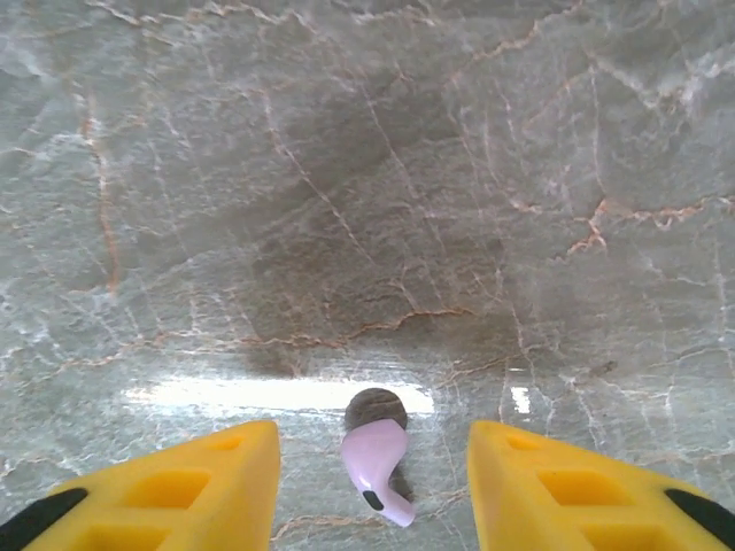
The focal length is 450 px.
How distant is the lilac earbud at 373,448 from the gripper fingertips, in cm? 1.7 cm
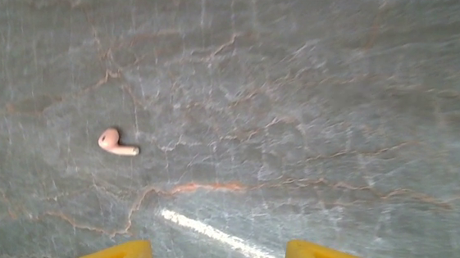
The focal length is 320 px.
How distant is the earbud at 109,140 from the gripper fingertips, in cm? 17.0 cm
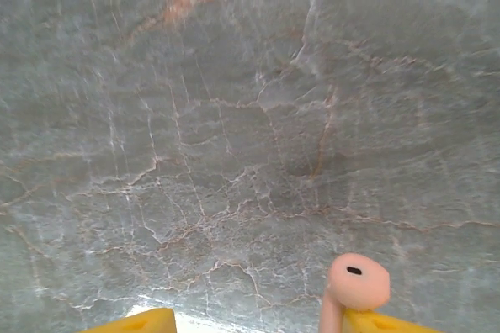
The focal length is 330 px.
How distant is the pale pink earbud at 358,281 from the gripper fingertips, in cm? 3.0 cm
